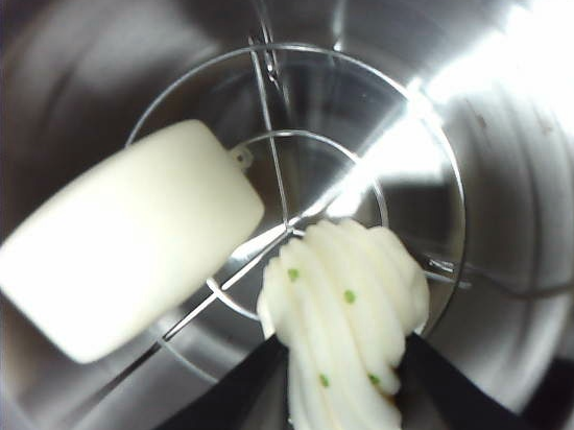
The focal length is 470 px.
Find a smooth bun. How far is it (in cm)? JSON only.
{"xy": [124, 248], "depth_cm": 9.9}
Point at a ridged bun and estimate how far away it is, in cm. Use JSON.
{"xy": [343, 331], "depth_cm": 10.7}
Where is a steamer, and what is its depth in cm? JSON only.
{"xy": [543, 186], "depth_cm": 14.4}
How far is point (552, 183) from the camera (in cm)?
14.1
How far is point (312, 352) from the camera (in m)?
0.108
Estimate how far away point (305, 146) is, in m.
0.179
